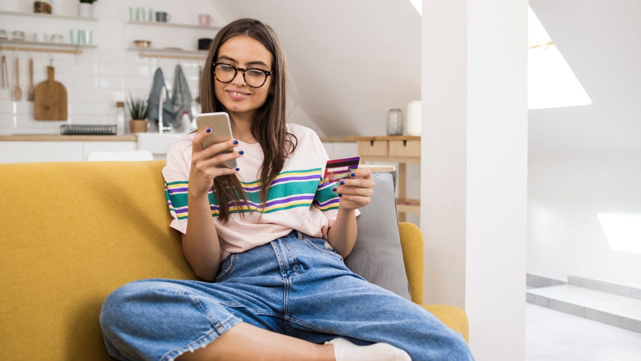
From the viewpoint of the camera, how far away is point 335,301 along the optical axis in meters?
1.29

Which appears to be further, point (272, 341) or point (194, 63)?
point (194, 63)

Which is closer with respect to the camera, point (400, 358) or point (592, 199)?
point (400, 358)

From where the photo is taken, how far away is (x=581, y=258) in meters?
3.58

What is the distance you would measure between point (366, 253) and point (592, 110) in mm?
1883

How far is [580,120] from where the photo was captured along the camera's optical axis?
3.09 m

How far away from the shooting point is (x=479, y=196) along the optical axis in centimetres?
179

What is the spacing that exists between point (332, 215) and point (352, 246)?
10cm

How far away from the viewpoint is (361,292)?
1.31m

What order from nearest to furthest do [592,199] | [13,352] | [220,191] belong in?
[13,352] → [220,191] → [592,199]

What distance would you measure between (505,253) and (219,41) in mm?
1111

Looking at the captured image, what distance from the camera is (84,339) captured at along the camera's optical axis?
120 cm

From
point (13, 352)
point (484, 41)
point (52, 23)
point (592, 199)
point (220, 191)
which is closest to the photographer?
point (13, 352)

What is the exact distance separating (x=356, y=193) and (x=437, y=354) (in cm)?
44

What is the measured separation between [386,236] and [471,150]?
374 mm

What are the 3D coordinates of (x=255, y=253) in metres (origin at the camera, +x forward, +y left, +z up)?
(1.41, 0.16, -0.18)

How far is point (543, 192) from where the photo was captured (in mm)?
3740

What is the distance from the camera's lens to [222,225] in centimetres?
148

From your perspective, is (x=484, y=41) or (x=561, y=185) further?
(x=561, y=185)

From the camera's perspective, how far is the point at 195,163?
1.26 metres

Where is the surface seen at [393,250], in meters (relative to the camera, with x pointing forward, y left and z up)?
(1.70, -0.22, -0.21)

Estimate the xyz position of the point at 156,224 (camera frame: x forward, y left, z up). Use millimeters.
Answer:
(1447, 414, -112)

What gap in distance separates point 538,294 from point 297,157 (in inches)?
93.6
